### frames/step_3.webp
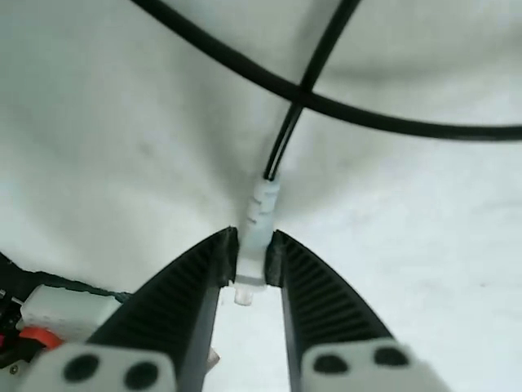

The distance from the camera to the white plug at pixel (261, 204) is 11 centimetres.
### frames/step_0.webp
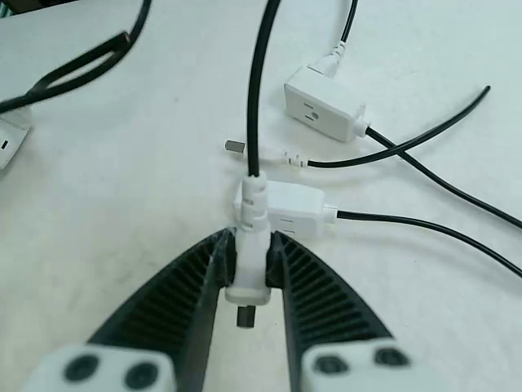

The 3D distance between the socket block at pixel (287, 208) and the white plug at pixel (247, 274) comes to 6 centimetres.
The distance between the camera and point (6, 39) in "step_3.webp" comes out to 10 centimetres.
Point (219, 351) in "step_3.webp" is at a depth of 21 centimetres.
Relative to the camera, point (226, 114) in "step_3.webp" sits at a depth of 10 centimetres.
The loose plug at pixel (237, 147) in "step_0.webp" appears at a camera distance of 23 centimetres.
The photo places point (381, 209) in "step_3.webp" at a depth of 11 centimetres.
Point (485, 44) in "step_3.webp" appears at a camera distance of 7 centimetres.
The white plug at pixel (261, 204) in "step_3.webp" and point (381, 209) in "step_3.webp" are 4 centimetres apart.
